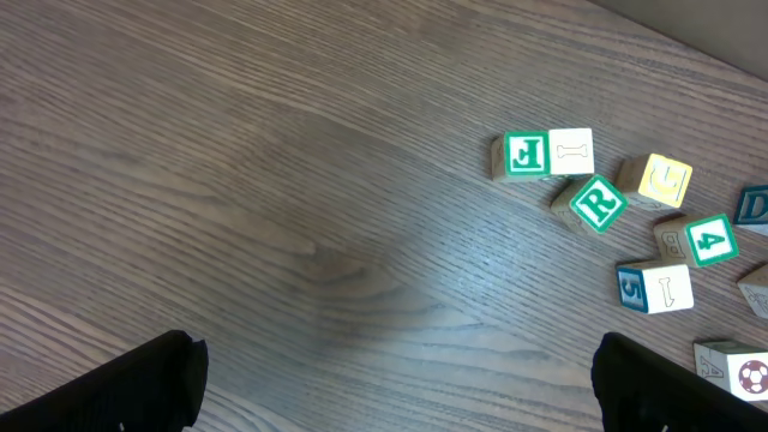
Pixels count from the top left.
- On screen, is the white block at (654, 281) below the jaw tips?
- No.
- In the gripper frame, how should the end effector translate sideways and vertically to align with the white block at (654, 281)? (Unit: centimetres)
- Move 17.9 centimetres to the right and 7.7 centimetres down.
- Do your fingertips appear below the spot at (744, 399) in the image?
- No.
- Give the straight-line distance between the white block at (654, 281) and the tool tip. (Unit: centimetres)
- 24.0 centimetres in a straight line.
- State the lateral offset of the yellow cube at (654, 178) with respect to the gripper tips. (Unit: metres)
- It comes to 0.181 metres to the right.
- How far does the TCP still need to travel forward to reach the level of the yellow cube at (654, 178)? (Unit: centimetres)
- Something like 17.3 centimetres.
